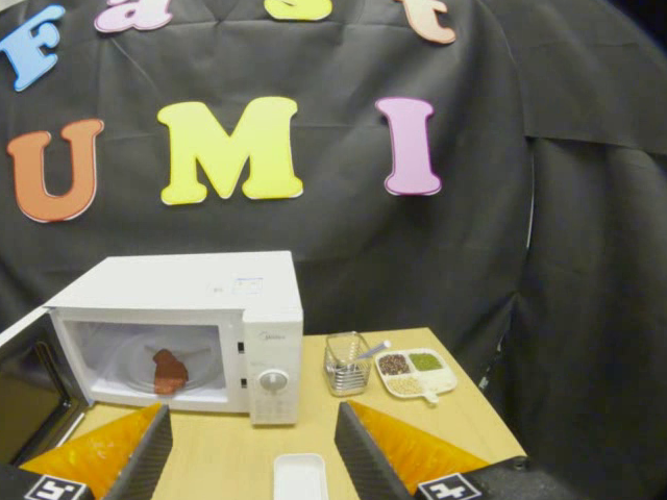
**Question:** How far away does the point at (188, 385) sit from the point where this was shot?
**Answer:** Around 52.3 centimetres

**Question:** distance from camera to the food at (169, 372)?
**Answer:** Around 54.4 centimetres

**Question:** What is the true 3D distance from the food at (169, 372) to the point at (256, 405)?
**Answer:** Around 21.5 centimetres

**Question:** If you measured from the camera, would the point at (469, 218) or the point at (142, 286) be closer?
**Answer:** The point at (142, 286)

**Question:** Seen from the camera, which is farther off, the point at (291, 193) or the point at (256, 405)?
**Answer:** The point at (291, 193)

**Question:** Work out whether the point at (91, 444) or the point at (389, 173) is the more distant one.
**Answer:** The point at (389, 173)

